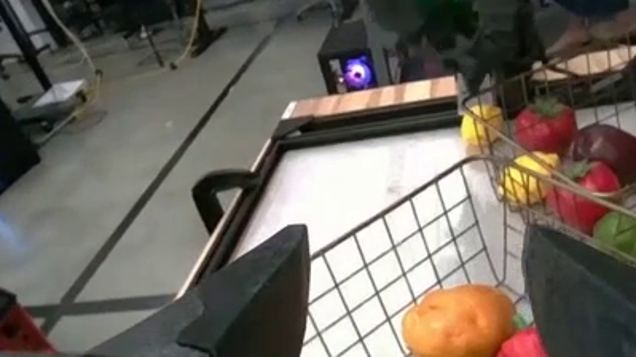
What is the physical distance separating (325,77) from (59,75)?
3.260 meters

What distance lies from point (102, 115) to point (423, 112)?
11.467 ft

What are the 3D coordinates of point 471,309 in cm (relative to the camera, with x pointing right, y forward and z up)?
(11.6, 38.4, -9.9)

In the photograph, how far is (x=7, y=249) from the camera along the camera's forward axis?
257.0 centimetres

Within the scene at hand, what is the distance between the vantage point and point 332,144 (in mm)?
799

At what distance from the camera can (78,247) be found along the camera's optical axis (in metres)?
2.400

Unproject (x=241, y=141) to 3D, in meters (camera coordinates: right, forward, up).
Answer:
(-0.406, 2.863, 0.207)

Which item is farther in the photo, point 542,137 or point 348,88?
point 348,88

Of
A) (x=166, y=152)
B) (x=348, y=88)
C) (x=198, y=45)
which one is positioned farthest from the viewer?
(x=198, y=45)

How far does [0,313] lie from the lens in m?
1.542

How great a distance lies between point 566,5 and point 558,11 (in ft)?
0.780

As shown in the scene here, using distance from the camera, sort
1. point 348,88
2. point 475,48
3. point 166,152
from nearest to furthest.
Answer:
point 475,48 → point 348,88 → point 166,152

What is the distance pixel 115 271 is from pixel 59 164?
1403mm

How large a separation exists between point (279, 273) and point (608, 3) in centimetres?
271.8

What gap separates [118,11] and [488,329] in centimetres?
509.2

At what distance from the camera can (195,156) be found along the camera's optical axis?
2846mm

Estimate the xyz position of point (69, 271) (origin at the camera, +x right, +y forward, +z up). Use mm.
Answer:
(-1024, 2259, -385)

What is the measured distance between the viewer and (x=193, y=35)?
175.81 inches

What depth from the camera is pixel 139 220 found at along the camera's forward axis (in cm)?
244.0

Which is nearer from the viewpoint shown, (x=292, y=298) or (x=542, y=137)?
(x=292, y=298)

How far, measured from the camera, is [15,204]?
2951 mm

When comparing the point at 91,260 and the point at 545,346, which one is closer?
the point at 545,346

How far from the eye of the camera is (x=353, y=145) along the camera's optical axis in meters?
0.775
